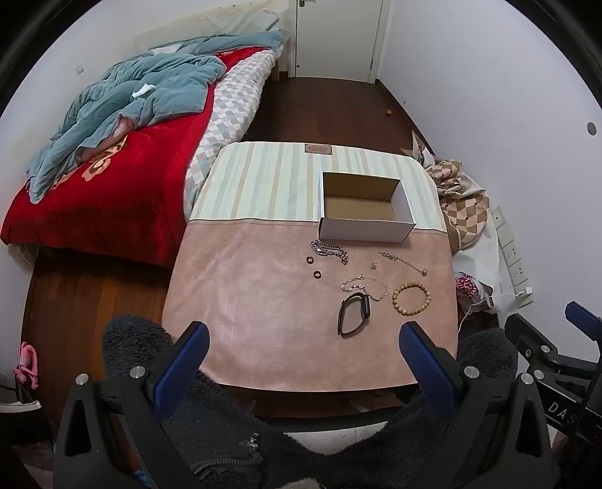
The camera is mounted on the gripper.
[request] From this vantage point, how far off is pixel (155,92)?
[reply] Roughly 57.0 cm
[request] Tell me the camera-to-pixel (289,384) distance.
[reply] Roughly 33.3 cm
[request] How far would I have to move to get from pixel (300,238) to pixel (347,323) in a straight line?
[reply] Roughly 18.9 cm
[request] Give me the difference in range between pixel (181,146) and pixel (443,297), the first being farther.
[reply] Roughly 10.5 cm
